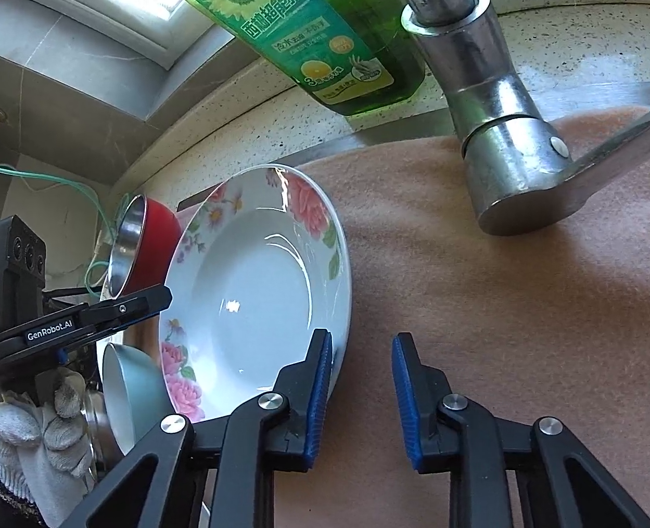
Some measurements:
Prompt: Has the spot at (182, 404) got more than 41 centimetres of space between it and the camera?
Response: No

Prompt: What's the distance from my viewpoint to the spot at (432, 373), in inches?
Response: Estimated at 3.6 inches.

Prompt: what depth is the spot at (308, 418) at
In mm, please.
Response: The spot at (308, 418) sits about 75 millimetres away.

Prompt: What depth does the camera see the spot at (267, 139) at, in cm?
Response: It's about 31.1 centimetres away.

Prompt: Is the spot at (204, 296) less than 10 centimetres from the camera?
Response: No

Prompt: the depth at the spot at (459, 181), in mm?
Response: The depth is 136 millimetres.

